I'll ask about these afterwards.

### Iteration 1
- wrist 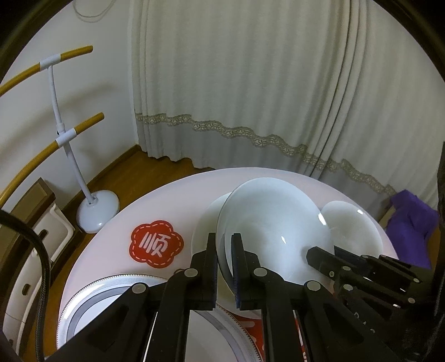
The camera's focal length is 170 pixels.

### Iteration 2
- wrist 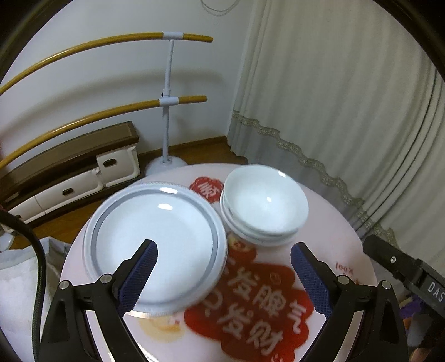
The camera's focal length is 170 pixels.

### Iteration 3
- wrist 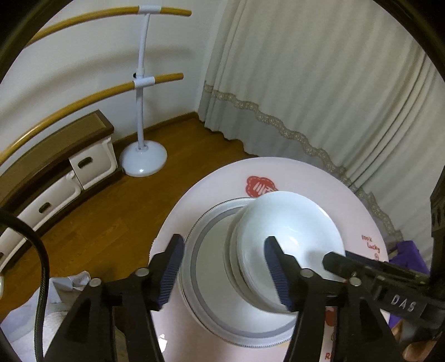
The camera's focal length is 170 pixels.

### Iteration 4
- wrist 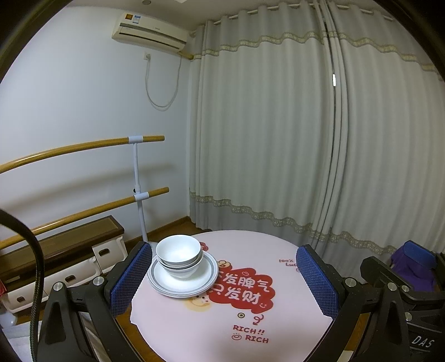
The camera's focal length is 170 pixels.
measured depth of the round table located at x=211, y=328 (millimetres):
286
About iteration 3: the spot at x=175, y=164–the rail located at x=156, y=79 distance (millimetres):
666
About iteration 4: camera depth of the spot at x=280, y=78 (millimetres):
1016
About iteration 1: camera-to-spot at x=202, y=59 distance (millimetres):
749
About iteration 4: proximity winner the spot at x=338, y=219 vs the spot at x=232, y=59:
spot at x=338, y=219
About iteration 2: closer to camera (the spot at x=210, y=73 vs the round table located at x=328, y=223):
round table located at x=328, y=223
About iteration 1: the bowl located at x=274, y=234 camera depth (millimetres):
180
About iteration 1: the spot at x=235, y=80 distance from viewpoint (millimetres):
791
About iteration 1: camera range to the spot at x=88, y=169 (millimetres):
1024
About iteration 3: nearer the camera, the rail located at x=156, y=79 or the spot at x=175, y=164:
rail located at x=156, y=79
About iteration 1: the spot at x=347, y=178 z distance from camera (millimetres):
900
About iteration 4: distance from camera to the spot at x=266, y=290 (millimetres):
393
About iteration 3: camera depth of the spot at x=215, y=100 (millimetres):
1323
